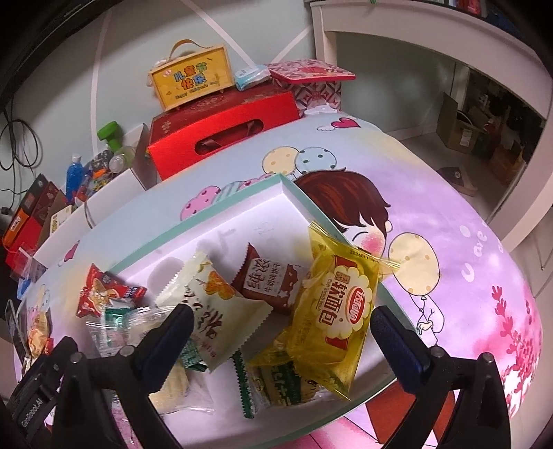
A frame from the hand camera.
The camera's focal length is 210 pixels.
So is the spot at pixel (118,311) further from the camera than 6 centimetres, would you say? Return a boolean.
True
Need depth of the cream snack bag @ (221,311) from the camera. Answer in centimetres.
Around 13.8 centimetres.
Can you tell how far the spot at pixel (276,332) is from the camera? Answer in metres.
Around 0.167 metres.
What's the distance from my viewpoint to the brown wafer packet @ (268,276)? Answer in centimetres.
Around 17.1 centimetres.
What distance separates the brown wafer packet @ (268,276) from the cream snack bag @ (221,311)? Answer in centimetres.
Around 5.0 centimetres.
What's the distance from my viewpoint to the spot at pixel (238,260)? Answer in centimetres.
Around 21.3 centimetres.
